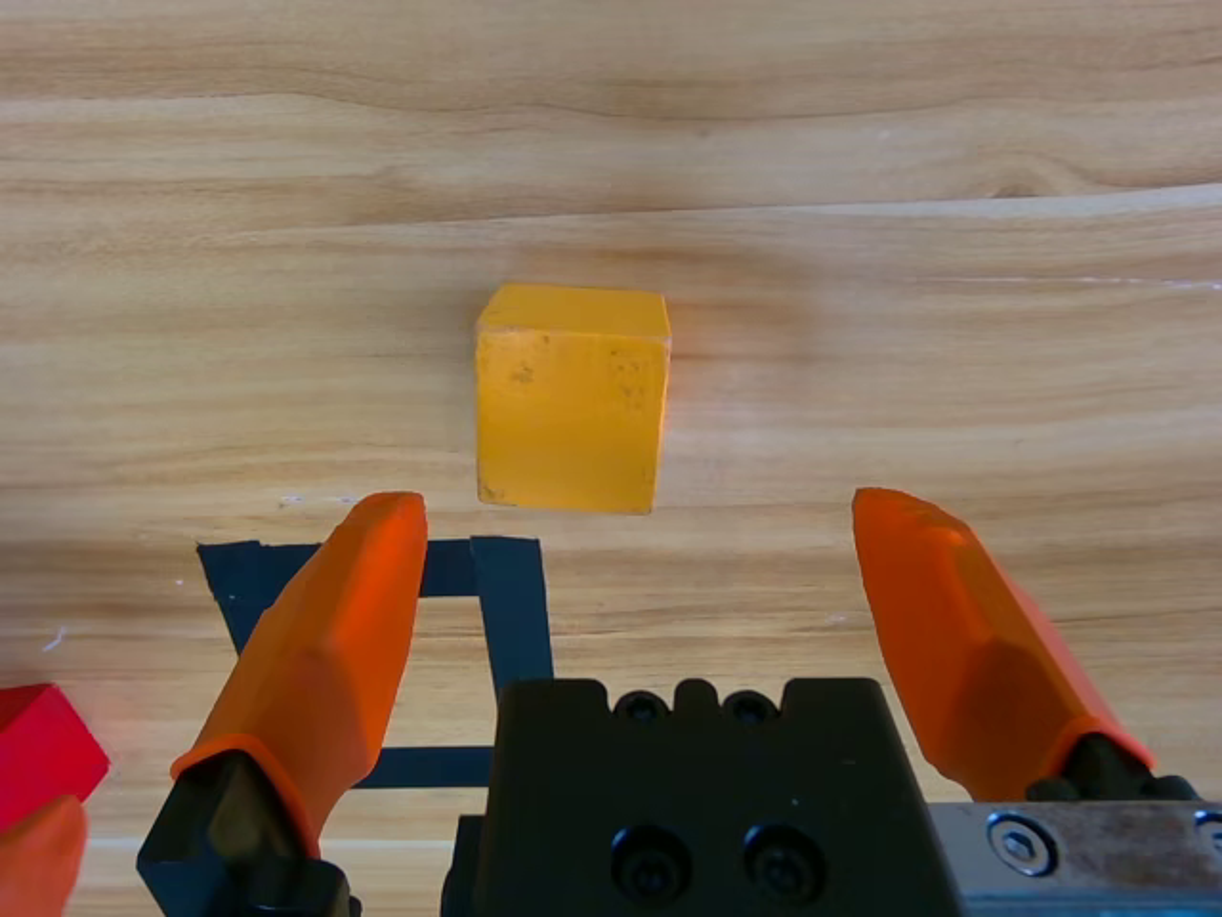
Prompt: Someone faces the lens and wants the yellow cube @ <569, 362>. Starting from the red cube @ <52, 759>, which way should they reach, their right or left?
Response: Left

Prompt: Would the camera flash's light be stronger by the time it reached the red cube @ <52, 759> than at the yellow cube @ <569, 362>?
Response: No

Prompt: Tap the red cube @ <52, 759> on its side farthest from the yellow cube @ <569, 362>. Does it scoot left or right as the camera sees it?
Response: Right

